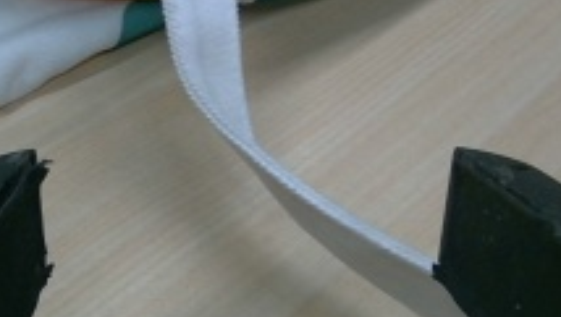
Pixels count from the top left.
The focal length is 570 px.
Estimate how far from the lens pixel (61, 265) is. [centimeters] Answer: 14.8
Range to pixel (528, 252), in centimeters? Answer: 8.2
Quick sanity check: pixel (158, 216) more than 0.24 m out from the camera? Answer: no
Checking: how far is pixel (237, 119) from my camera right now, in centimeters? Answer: 14.8
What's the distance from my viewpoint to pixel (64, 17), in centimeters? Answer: 18.7
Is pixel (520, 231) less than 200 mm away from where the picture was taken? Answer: yes
